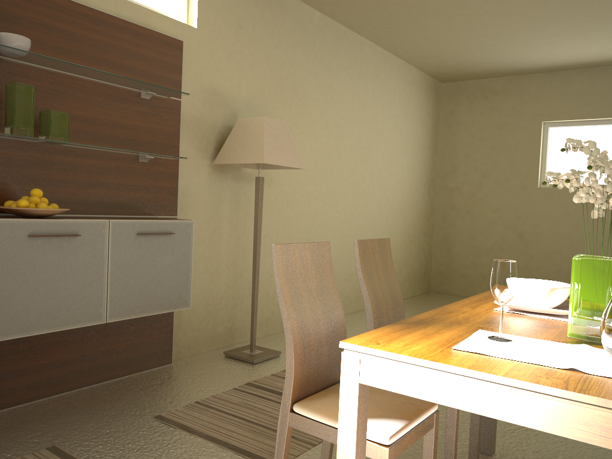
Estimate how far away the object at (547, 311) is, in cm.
205.1
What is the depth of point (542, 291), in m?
1.999
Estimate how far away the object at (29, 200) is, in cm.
268.0
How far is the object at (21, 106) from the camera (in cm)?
263.5
